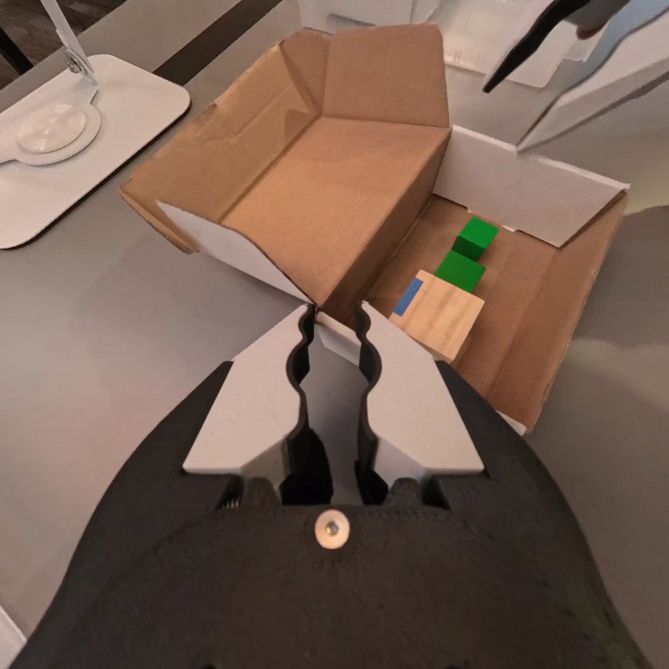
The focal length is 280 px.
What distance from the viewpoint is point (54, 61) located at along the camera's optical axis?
31.9 centimetres

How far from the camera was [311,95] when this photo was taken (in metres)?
0.207

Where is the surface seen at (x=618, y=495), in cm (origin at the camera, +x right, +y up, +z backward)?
(15.2, -8.6, -15.0)

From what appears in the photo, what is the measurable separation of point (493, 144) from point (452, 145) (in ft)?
0.084

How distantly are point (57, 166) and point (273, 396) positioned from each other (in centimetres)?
33.8

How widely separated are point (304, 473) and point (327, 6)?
1.441ft

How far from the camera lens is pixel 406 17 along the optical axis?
0.868 ft

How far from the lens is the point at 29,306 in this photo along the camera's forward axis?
0.694ft

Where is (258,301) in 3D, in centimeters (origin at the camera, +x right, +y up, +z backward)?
(-5.5, 2.4, -20.3)

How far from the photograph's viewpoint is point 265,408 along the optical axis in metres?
0.077

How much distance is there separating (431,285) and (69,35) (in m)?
0.393

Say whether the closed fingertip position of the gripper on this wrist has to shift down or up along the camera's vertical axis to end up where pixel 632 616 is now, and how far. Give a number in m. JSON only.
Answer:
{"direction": "down", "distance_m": 0.150}

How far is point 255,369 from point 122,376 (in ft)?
0.505

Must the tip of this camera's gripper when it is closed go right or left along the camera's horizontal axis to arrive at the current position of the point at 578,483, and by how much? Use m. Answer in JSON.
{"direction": "right", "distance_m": 0.133}

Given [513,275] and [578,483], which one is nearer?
[578,483]

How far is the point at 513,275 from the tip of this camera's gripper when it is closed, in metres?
0.133

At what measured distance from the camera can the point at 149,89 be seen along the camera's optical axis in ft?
0.940

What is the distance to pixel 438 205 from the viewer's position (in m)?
0.219

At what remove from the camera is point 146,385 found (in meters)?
0.186

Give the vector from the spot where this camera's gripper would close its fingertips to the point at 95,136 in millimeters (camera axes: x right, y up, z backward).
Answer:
(-226, 172, -114)

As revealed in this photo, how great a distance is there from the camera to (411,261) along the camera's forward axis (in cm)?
20.3

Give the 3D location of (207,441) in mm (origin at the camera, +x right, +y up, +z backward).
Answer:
(-31, -26, -68)

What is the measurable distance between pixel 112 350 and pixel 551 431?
28.6 cm

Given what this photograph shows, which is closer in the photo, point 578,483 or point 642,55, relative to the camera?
point 642,55

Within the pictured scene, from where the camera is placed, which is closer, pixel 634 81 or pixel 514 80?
pixel 634 81

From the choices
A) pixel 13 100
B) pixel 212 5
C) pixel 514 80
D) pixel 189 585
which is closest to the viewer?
pixel 189 585

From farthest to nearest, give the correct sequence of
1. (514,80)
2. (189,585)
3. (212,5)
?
1. (212,5)
2. (514,80)
3. (189,585)
